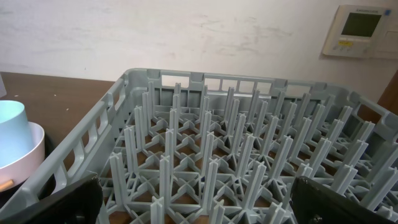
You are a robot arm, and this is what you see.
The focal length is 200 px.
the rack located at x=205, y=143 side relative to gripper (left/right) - right
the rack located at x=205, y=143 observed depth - 11 inches
